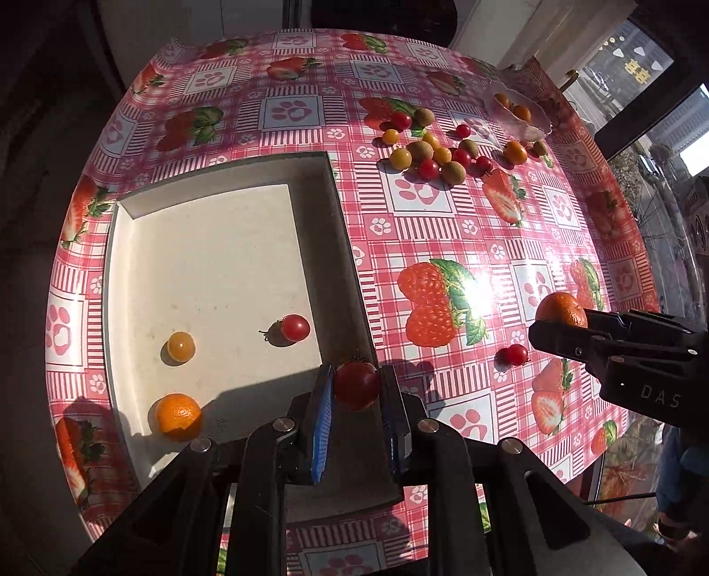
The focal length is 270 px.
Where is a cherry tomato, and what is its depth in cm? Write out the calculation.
Location: (356, 384)
Endpoints: (355, 360), (357, 410)
Size in pixels = √((357 − 355)² + (410 − 360)²) = 50 px
Physical size ≈ 2.2 cm
Distance from the camera = focal length × physical size ÷ size in pixels = 270 × 2.2 ÷ 50 = 11.9 cm
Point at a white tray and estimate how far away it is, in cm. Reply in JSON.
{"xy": [243, 266], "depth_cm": 21.3}
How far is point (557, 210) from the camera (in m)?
0.309
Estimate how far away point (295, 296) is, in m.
0.215
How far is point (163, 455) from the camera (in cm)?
16.2
